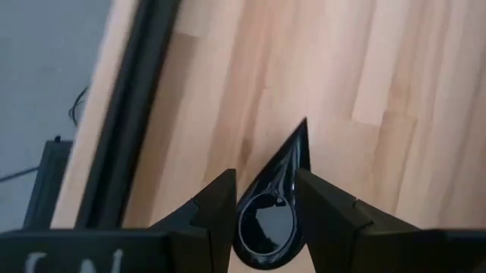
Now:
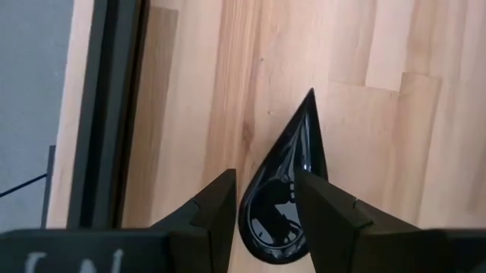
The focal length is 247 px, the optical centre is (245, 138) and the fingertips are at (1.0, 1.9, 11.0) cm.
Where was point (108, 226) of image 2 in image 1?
[112, 225]
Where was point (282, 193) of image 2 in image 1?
[272, 205]
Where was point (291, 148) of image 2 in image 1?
[283, 167]
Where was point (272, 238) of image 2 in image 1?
[260, 245]
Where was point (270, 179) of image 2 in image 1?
[262, 191]
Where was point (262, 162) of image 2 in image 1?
[256, 176]
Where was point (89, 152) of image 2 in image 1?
[107, 154]
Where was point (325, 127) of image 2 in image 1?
[314, 150]
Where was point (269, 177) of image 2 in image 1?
[262, 190]
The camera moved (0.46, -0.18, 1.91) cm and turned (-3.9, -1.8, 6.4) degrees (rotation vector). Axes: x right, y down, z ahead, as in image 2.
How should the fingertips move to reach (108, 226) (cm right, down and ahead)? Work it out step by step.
Match in image 1: (112, 225)
Lens distortion: small
Corrected for the turn = (112, 225) rotated by (3.9, 1.8, -6.4) degrees = (134, 219)
Parallax in x = 134 − 108 = 26 px
Pixels from centre = 134 − 245 = -111 px
Depth = (focal length × move right − pixels from centre × move ahead) ÷ parallax = (247 × 0.46 − (-111) × 1.91) ÷ 26 = (113.62 − (-212.01)) ÷ 26 = 325.63 ÷ 26 = 12.5 cm
Right of the camera = (x − centre x) × depth ÷ focal length = (108 − 245) × 12.5 ÷ 247 = -6.9 cm
Down from the camera = (y − centre y) × depth ÷ focal length = (226 − 138) × 12.5 ÷ 247 = 4.5 cm
Offset = (right, down, depth) − fingertips = (-6.9, 4.5, 12.5) − (1.0, 1.9, 11.0) = (-7.9, 2.6, 1.5) cm
Between the fingers? no
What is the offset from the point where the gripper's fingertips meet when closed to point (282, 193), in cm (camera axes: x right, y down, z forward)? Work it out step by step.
Match in image 1: (272, 205)
Lens distortion: small
Corrected for the turn = (272, 205) rotated by (3.9, 1.8, -6.4) degrees = (286, 184)
Parallax in y = 184 − 193 = -9 px, too small to triangulate
Depth ≈ 12.8 cm
Right of the camera = (x − centre x) × depth ÷ focal length = (282 − 245) × 12.8 ÷ 247 = 1.9 cm
Down from the camera = (y − centre y) × depth ÷ focal length = (193 − 138) × 12.8 ÷ 247 = 2.9 cm
Offset = (right, down, depth) − fingertips = (1.9, 2.9, 12.8) − (1.0, 1.9, 11.0) = (0.9, 1.0, 1.8) cm
Between the fingers? maybe
